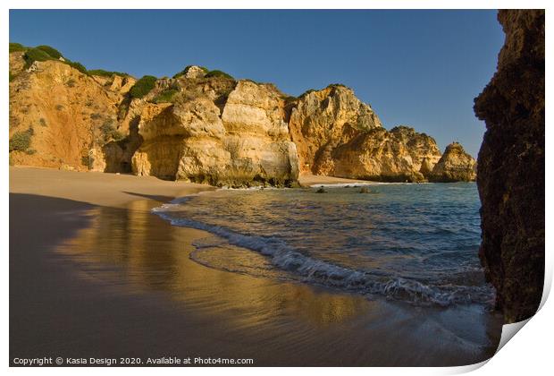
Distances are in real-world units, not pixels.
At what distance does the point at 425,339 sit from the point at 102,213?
759 centimetres

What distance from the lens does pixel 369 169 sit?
43.2 m

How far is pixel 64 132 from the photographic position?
2783 cm

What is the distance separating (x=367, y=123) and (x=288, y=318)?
5177cm

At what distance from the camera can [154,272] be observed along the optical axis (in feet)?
10.8

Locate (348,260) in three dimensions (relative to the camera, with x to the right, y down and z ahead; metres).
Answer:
(0.83, 0.84, 4.00)

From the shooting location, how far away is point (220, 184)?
23328 millimetres

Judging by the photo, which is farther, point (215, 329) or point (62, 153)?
point (62, 153)

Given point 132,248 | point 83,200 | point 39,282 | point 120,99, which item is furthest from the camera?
point 120,99

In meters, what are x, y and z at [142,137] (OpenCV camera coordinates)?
(-10.51, -3.95, 26.83)

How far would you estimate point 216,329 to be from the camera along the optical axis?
2066mm

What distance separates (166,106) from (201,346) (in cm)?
2683

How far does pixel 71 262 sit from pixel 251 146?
22304 mm

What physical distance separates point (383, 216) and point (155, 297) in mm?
6752

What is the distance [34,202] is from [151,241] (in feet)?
18.4

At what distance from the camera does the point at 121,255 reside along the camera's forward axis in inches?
154

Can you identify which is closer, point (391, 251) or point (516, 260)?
point (516, 260)

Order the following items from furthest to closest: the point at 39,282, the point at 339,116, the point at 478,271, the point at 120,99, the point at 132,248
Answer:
the point at 339,116
the point at 120,99
the point at 132,248
the point at 478,271
the point at 39,282

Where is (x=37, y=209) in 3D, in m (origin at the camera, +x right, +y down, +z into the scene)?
(-5.17, 0.47, 7.40)

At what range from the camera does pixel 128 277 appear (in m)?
3.05

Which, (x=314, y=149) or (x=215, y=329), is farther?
(x=314, y=149)

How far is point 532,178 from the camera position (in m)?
2.07

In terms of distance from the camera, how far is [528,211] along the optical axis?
207cm
